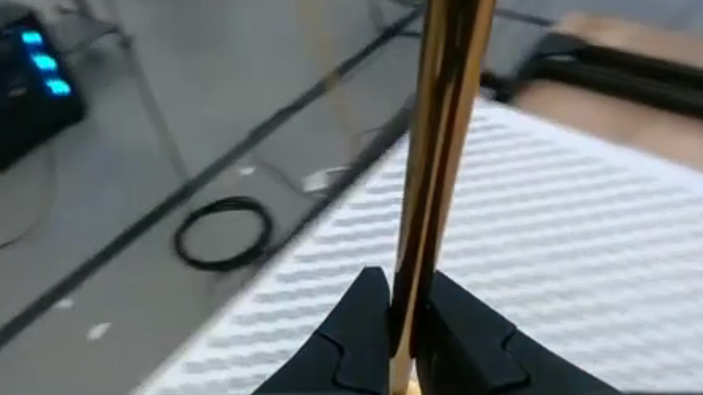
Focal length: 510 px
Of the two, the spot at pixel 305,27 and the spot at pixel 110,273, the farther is the spot at pixel 305,27.
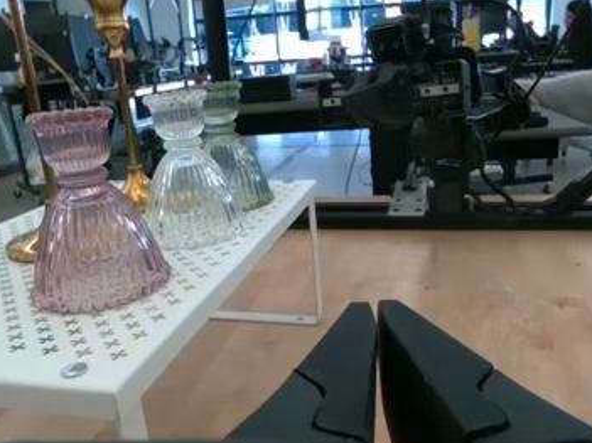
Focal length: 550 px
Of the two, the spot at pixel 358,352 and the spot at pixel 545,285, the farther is the spot at pixel 545,285.
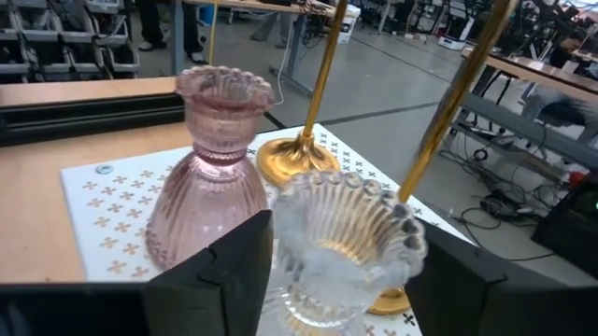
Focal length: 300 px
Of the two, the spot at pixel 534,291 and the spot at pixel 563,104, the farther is the spot at pixel 563,104.
